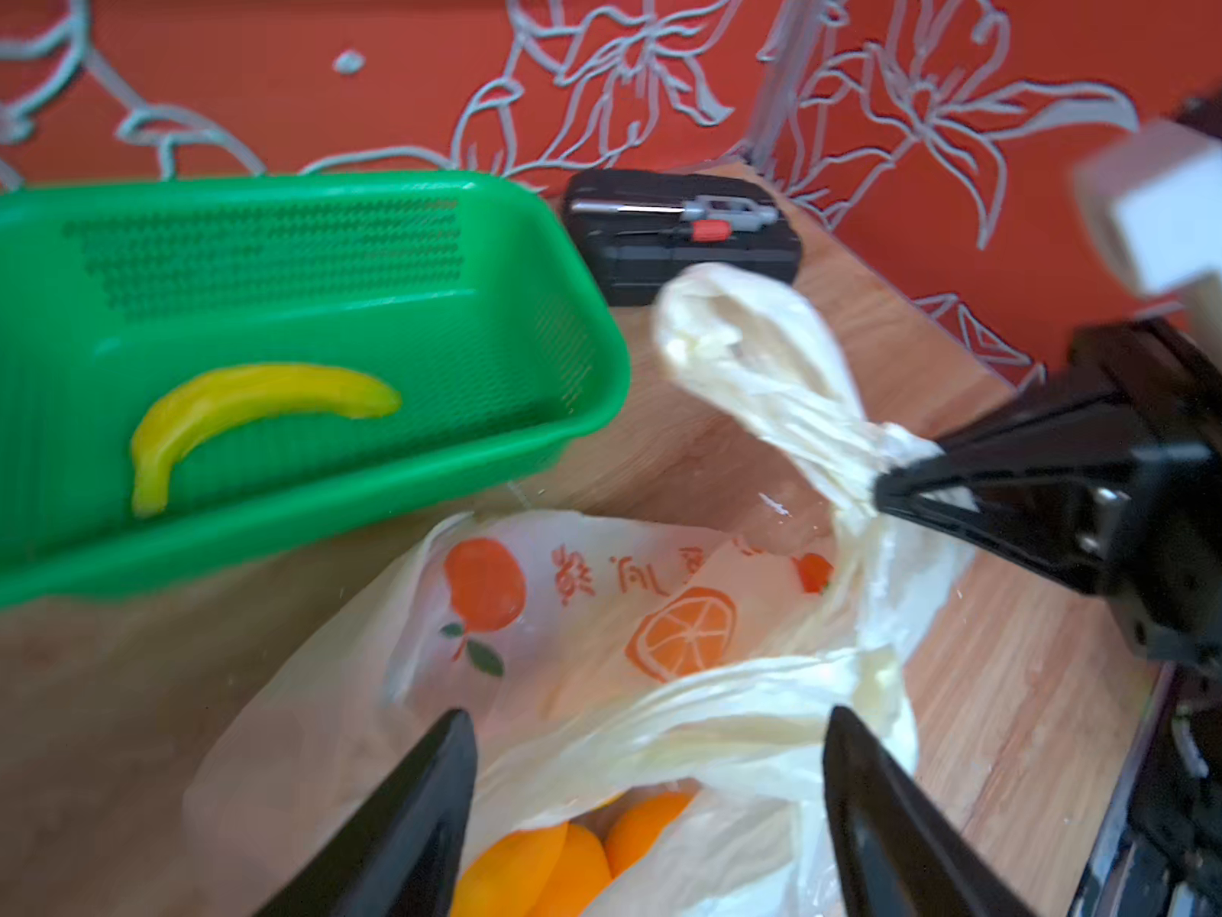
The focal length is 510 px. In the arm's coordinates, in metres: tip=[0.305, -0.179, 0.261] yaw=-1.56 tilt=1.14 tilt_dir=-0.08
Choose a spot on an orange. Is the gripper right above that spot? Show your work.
Orange: pixel (681, 638)
Where the gripper would land: (589, 791)
Error right in the picture ~ 0.043 m
Error up in the picture ~ 0.059 m
Picture right, in the arm's axes = (cos(yaw), sin(yaw)) = (cos(-1.56), sin(-1.56)) = (0.011, -1.000)
Picture up, in the arm's axes = (-sin(yaw), cos(yaw)) = (1.000, 0.011)
Move = error right * picture right + error up * picture up = 0.043 * (0.011, -1.000) + 0.059 * (1.000, 0.011) = (0.059, -0.042) m
Target = tip + move = (0.305, -0.179) + (0.059, -0.042) = (0.364, -0.221) m
Distance to move = sqrt(0.059**2 + (-0.042)**2) = 0.072 m
Lined up (within 0.02 m)? 0.072 >= 0.02, so no
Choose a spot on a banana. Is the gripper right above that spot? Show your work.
Banana: pixel (223, 399)
Where the gripper would land: (589, 791)
Error right in the picture ~ -0.239 m
Error up in the picture ~ 0.213 m
Picture right, in the arm's axes = (cos(yaw), sin(yaw)) = (cos(-1.56), sin(-1.56)) = (0.011, -1.000)
Picture up, in the arm's axes = (-sin(yaw), cos(yaw)) = (1.000, 0.011)
Move = error right * picture right + error up * picture up = -0.239 * (0.011, -1.000) + 0.213 * (1.000, 0.011) = (0.210, 0.241) m
Target = tip + move = (0.305, -0.179) + (0.210, 0.241) = (0.515, 0.062) m
Distance to move = sqrt(0.210**2 + 0.241**2) = 0.320 m
Lined up (within 0.02 m)? 0.320 >= 0.02, so no
